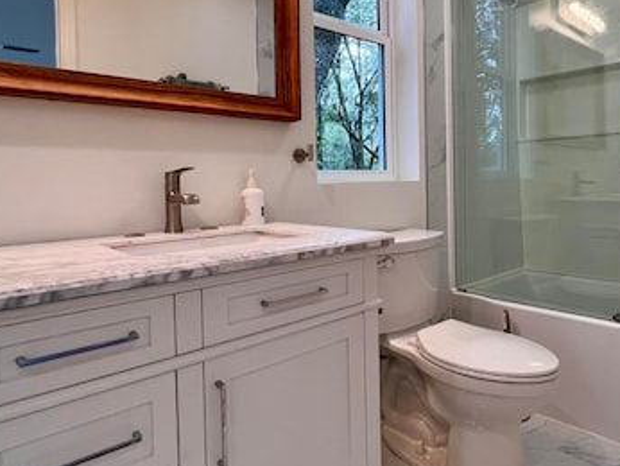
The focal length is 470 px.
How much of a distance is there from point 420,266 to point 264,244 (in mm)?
842

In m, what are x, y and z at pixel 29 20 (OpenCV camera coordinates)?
(-0.64, -0.50, 1.12)

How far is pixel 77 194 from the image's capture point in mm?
1212

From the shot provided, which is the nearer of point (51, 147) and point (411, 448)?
point (51, 147)

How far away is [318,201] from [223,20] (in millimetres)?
668

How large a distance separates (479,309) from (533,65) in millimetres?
1259

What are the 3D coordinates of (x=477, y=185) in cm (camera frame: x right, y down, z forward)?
(84, -24, 224)

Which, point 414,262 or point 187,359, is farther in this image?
point 414,262

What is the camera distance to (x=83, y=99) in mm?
1174

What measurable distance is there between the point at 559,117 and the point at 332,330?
1.81 metres

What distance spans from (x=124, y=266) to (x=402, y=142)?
1.53 m

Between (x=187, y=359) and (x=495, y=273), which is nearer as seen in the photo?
(x=187, y=359)

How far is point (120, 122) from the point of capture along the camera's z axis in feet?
4.13

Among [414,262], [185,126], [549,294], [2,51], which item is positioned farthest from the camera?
[549,294]

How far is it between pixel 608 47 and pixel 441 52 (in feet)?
2.40

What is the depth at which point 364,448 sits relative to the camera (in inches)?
46.1

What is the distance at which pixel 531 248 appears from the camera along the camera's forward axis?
2303mm

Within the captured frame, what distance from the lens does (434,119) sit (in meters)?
2.09

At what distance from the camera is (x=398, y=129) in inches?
81.9

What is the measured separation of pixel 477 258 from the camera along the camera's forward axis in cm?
224

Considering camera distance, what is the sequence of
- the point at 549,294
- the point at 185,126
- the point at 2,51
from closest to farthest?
the point at 2,51 → the point at 185,126 → the point at 549,294

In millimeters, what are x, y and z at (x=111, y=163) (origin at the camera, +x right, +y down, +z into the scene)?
(-497, -185, 1253)

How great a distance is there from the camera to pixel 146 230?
4.33 ft
